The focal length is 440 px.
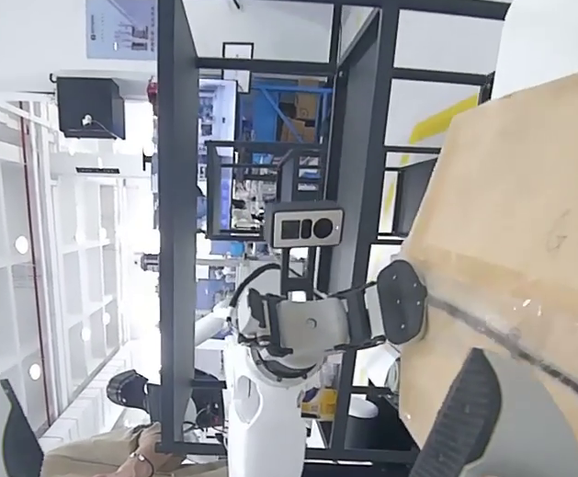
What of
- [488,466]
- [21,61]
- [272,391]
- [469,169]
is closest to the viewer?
[488,466]

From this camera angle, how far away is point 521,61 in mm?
557

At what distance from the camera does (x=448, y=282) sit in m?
0.29

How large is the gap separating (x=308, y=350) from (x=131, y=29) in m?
3.75

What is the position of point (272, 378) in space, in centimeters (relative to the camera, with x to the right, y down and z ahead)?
(-1.8, 14.3, 42.4)

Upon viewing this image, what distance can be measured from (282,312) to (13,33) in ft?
13.32

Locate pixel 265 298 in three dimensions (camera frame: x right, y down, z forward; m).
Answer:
(-0.020, 0.050, 0.338)

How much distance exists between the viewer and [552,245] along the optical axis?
0.20m

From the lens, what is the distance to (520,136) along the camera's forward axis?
24.1cm

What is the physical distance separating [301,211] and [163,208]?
37.5 cm

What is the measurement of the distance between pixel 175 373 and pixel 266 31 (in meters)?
3.40

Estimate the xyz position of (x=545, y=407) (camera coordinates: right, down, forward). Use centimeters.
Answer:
(4.8, 3.2, 8.1)

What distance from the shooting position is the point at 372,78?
2.613 ft

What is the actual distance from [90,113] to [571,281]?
3821 millimetres

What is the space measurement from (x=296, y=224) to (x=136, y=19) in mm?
3668

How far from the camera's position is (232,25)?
11.962ft

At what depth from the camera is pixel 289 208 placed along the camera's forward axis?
1.309 feet

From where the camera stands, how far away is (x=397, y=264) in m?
0.32

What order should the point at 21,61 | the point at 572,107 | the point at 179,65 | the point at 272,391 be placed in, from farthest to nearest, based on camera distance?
the point at 21,61 → the point at 179,65 → the point at 272,391 → the point at 572,107

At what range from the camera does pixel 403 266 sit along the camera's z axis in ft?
1.04

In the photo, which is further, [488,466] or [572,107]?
[572,107]

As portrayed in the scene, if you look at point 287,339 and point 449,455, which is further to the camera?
point 287,339
